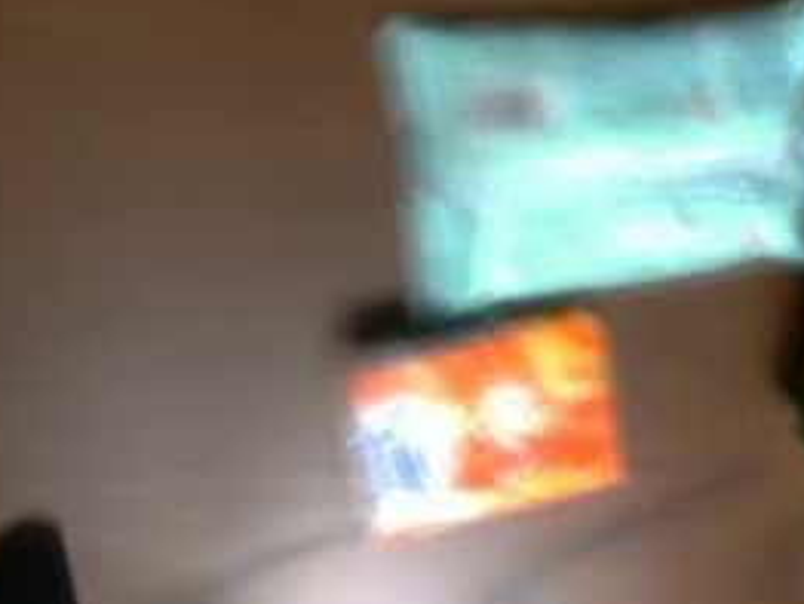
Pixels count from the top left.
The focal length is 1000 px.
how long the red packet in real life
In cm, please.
About 7.5 cm.
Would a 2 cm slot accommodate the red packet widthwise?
No.
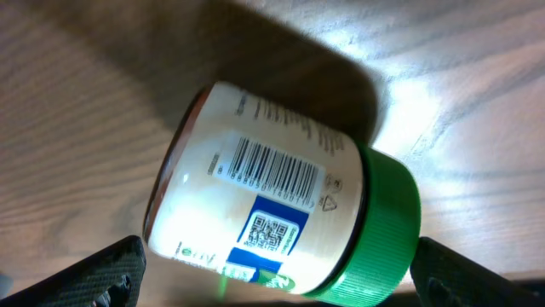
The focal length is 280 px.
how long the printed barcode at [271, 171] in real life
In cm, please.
About 2.9 cm.
